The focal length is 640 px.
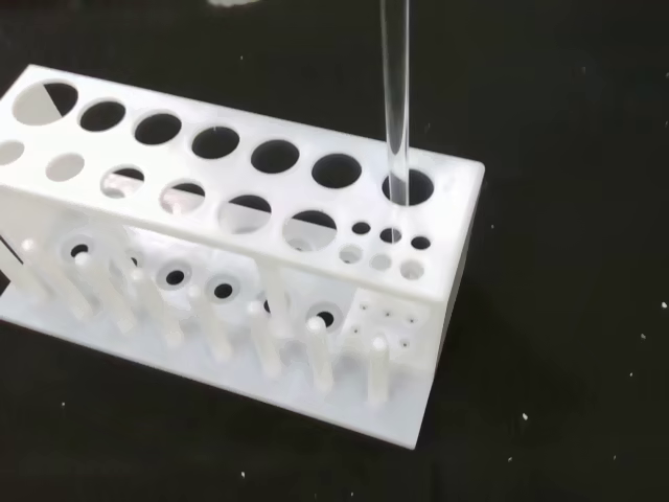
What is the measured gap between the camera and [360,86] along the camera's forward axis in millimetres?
421

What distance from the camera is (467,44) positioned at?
1.434 feet

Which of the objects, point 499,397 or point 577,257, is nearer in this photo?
point 499,397

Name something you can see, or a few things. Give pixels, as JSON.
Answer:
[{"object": "white test tube rack", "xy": [251, 260]}]

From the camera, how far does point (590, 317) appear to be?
325mm

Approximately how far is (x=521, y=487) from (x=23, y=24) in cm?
45.0

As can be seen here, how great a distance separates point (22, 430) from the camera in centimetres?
30.7

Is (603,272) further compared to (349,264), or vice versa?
(603,272)

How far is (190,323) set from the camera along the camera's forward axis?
326 millimetres

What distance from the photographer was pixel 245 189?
0.877ft

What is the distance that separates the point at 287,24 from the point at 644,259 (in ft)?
0.928

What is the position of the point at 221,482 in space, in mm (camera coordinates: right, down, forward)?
(-52, 104, 289)

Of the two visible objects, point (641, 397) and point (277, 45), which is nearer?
point (641, 397)

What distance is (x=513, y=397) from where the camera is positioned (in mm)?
304

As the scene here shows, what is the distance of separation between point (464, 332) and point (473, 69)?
192mm

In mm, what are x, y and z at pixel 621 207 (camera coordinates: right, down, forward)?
(159, -25, 360)

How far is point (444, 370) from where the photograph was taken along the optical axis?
1.026ft

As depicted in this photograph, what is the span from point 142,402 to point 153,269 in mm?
74
